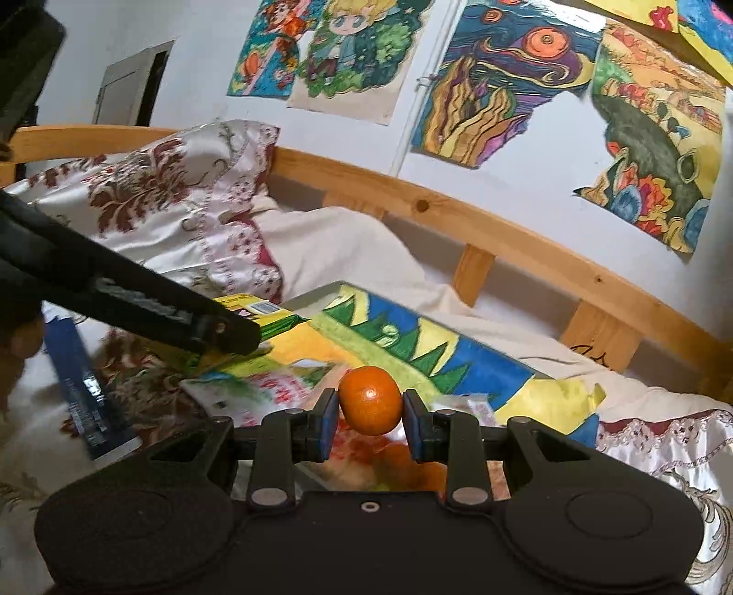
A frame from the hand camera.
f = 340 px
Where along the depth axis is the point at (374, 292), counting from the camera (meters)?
Approximately 0.472 m.

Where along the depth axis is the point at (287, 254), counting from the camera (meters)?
Approximately 0.459 m.

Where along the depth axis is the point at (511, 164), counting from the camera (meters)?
Approximately 0.483 m.

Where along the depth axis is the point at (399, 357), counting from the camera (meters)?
Approximately 0.390 m.

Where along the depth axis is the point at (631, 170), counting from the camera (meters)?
Approximately 0.386 m.

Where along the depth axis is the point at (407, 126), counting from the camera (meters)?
Approximately 0.542 m.

